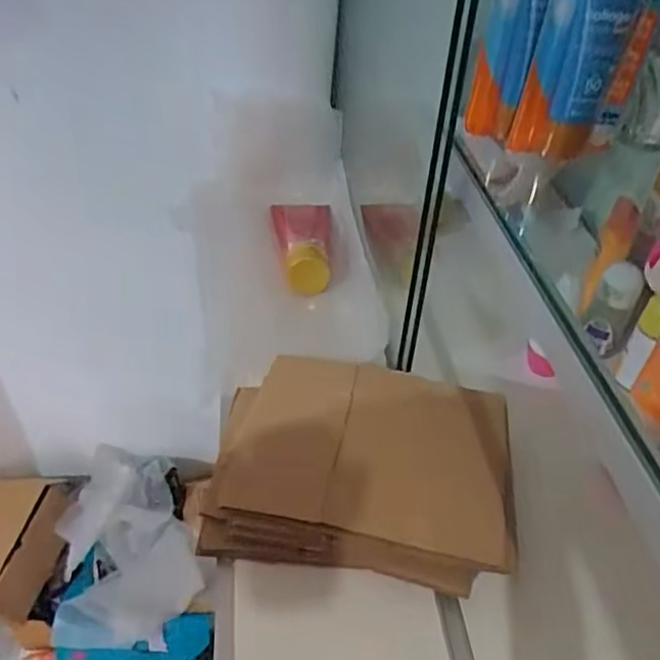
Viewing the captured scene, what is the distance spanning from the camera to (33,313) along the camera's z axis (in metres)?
1.553

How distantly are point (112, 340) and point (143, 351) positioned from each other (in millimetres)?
85

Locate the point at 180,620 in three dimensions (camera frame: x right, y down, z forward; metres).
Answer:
(-0.305, 0.593, 1.276)

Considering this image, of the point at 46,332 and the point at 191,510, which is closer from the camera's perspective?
the point at 191,510

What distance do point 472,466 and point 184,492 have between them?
1037 mm

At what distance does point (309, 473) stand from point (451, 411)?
5.26 inches

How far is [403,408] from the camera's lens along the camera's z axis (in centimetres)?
51.9

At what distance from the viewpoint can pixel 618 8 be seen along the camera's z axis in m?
0.378

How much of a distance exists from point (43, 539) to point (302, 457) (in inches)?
38.15

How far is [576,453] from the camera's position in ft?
1.758

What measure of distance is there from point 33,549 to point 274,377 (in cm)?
93.8

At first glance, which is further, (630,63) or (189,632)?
(189,632)

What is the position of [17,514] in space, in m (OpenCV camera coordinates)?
(-0.692, 0.409, 1.386)

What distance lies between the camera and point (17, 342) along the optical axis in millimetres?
1619

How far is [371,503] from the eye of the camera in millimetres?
447

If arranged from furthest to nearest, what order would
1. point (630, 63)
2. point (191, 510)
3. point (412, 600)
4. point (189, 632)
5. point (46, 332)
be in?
point (46, 332), point (191, 510), point (189, 632), point (412, 600), point (630, 63)

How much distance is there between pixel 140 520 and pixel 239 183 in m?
0.783

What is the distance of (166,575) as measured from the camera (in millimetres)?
1306

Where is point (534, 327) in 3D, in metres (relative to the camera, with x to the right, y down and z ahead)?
(0.218, -0.003, 0.667)

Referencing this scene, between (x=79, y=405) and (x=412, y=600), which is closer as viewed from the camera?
(x=412, y=600)

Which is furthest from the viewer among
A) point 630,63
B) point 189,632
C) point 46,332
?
point 46,332

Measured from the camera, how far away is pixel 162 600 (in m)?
1.293

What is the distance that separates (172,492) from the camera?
1.384m
